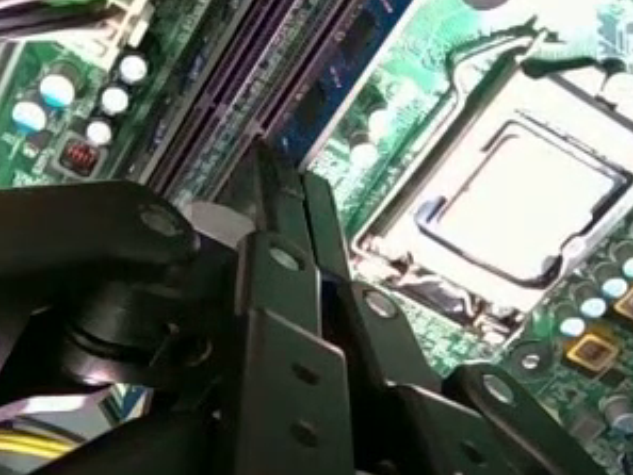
please estimate depth for the surface at (606, 143)
Reply in plain English.
Around 200 mm.
Less than 500 mm between the lens and the surface at (487, 101)? (yes/no)
Yes
Distance of the surface at (356, 309) from the lens? Reply in plain English.
125 mm or so.
Roughly how far is the surface at (356, 309) from the surface at (58, 37) in the actual scene? Reply in plain English.
Around 76 mm.
Which is nearest the camera out of the surface at (58, 37) and the surface at (491, 337)? Reply in plain English.
The surface at (58, 37) is nearer the lens.
How distant is the surface at (376, 469) from the surface at (606, 143)? Reply in plain English.
Somewhere around 125 mm.
Estimate the true distance between the surface at (491, 337) and the surface at (487, 101). Reply in plain English.
Best guess: 67 mm.
Checking: how far is the surface at (286, 335) from my camera right now? Reply in plain English.
Roughly 101 mm.
